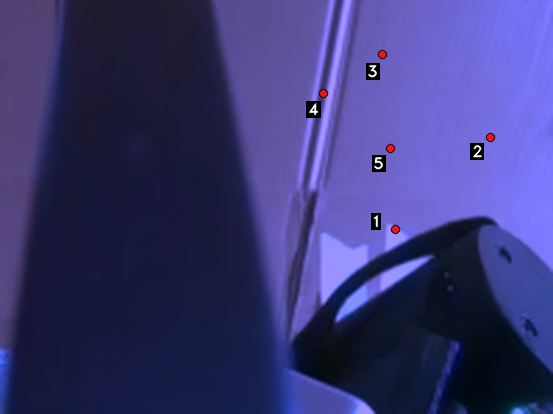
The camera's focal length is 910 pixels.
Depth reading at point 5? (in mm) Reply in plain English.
The picture puts point 5 at a depth of 984 mm.
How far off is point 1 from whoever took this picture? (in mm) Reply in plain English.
Point 1 sits 1024 mm from the camera.
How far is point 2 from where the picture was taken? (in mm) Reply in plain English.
Point 2 lies at roughly 999 mm from the camera.
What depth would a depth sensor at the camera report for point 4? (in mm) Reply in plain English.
The z-distance from the camera to point 4 is 945 mm.
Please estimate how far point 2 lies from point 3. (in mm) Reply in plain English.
The distance separating point 2 and point 3 is roughly 148 mm.
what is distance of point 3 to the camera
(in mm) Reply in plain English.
The camera is separated from point 3 by 942 mm.
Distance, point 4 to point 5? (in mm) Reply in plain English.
The Euclidean distance from point 4 to point 5 measures 95 mm.
